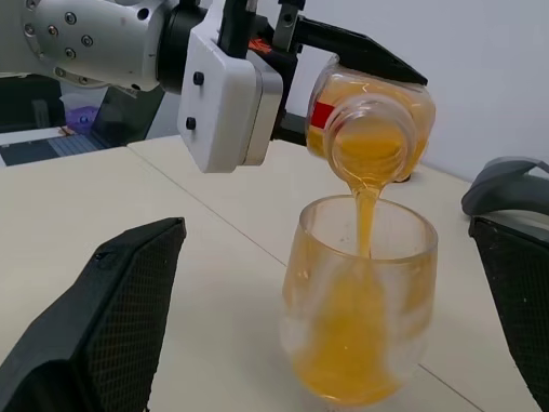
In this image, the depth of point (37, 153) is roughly 89.3 cm.
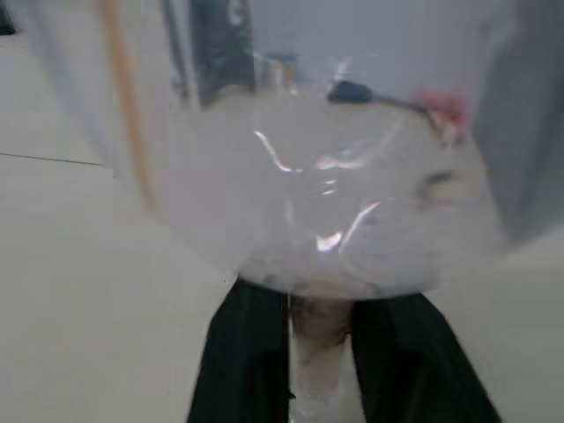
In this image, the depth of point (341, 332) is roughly 7.9 cm.
